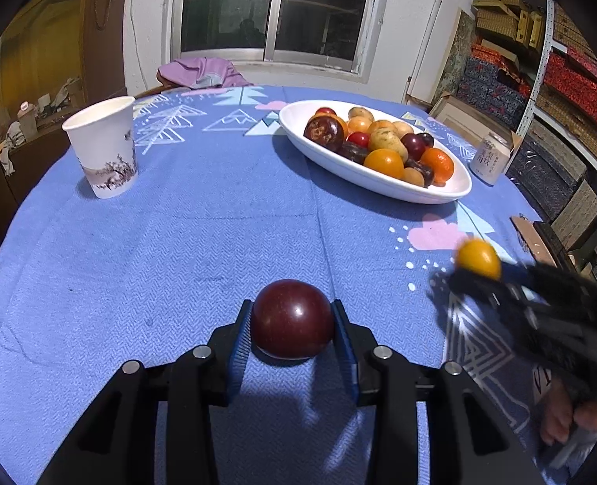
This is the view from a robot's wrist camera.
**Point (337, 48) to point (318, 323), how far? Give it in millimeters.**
It's about 1574 mm.

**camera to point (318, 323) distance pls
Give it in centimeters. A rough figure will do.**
Its depth is about 10 cm.

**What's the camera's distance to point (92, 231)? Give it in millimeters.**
Depth: 143 mm.

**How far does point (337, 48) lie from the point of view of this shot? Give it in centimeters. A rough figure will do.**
I'd say 109 cm.

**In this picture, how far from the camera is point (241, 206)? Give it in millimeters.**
The camera is 187 mm from point (241, 206).

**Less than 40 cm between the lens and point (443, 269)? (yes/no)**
Yes

